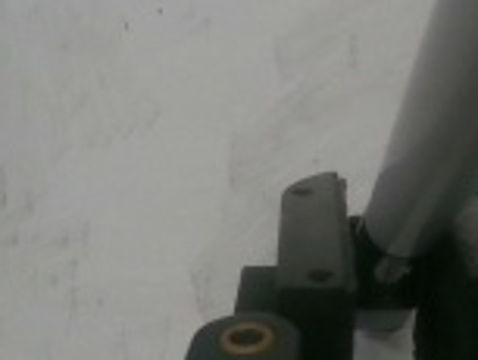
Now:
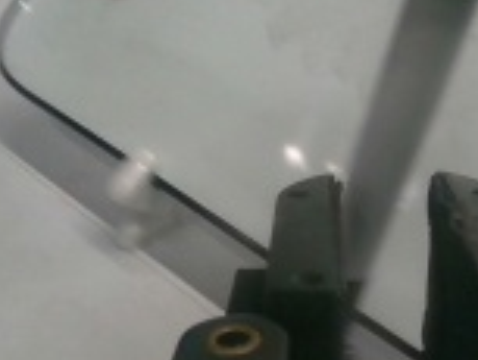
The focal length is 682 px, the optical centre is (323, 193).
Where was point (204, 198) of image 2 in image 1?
out of view
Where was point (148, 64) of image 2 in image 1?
out of view
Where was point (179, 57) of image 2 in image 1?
out of view
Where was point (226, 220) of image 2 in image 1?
out of view
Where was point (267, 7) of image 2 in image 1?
out of view
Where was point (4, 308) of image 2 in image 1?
out of view
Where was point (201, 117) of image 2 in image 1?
out of view
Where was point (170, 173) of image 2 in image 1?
out of view
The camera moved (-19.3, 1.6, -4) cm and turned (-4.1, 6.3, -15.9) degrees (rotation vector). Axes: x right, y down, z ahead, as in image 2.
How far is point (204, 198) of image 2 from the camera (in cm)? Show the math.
In image 1: out of view, so can't triangulate
Depth by eye ~ 24.8 cm
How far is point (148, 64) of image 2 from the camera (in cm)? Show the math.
In image 1: out of view, so can't triangulate
Depth by eye ~ 27.8 cm
